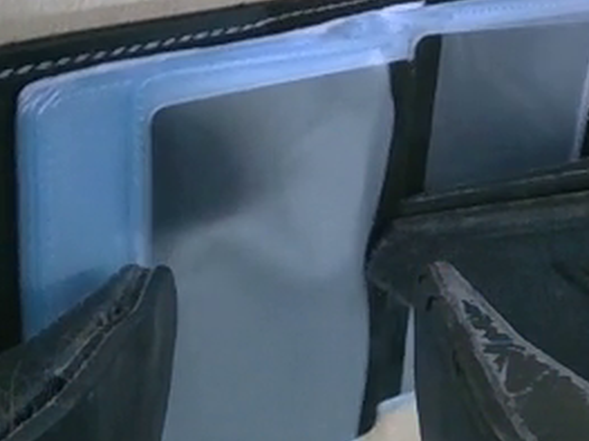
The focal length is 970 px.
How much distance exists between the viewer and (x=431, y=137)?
0.623 feet

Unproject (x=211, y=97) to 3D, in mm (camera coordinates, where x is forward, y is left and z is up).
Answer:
(155, 13, 20)

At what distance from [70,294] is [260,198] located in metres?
0.037

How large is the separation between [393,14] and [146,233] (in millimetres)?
61

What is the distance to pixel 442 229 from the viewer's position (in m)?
0.175

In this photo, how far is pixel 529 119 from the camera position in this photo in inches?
8.20

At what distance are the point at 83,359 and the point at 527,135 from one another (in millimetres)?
133

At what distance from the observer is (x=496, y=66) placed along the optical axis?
19.5 centimetres

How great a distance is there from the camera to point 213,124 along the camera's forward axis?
0.158m

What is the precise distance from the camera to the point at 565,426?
85 millimetres

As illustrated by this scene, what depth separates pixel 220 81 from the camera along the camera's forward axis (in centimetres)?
15.5

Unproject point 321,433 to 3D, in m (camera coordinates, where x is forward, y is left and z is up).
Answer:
(0.207, -0.006, -0.044)

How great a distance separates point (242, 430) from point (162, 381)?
5.3 cm

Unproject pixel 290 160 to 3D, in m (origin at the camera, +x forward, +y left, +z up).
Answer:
(0.170, 0.001, 0.011)

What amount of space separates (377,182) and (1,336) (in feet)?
0.244

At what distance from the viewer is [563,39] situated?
0.207 meters

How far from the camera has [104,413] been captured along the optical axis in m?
0.105

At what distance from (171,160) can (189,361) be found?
0.040 metres
